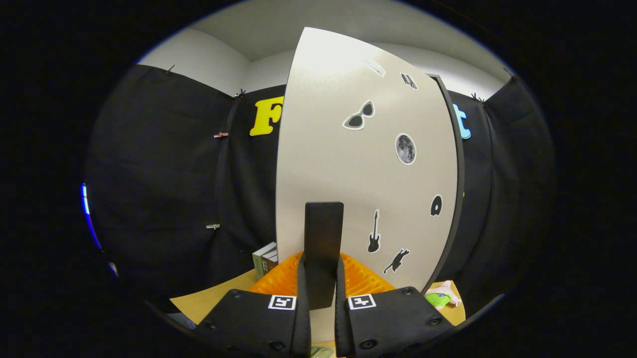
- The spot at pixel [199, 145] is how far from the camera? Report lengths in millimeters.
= 792
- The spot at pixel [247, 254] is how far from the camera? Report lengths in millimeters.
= 982
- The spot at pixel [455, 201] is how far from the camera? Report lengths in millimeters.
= 253
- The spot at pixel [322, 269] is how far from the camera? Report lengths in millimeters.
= 115
